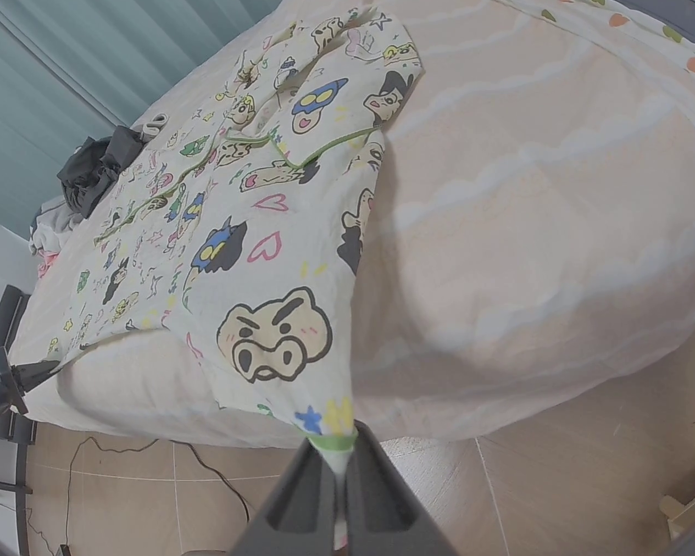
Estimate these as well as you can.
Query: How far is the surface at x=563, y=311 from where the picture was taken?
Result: 0.120 meters
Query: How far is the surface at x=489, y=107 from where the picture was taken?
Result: 0.164 meters
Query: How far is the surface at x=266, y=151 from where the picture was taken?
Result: 0.208 meters
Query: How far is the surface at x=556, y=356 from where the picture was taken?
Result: 0.140 meters
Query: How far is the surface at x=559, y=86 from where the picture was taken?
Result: 0.145 meters
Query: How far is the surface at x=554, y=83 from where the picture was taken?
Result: 0.147 meters
